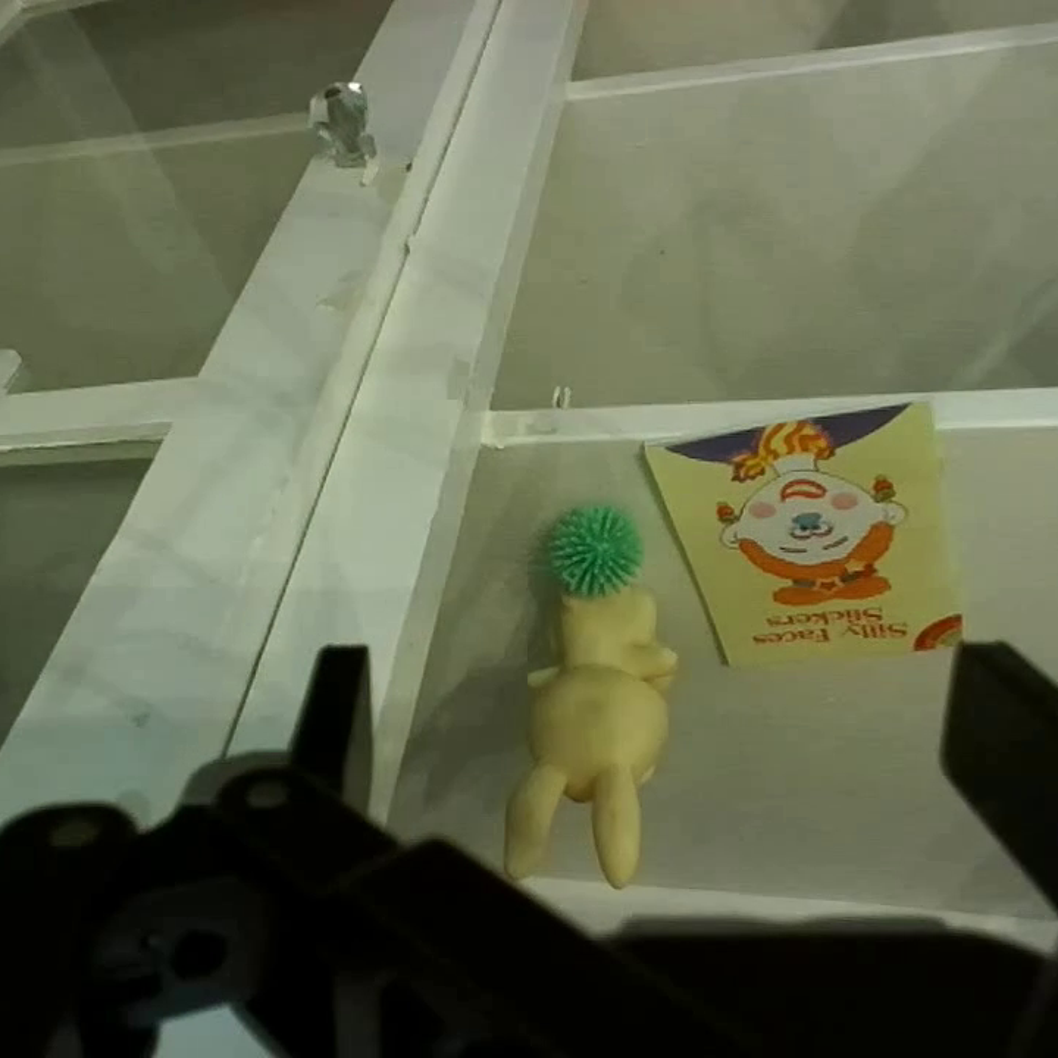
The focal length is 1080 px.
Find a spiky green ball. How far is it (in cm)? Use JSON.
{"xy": [597, 553], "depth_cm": 43.9}
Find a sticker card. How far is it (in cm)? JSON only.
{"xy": [825, 537], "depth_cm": 44.1}
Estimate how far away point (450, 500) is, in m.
0.377
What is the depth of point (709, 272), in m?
0.683
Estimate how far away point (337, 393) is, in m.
0.393
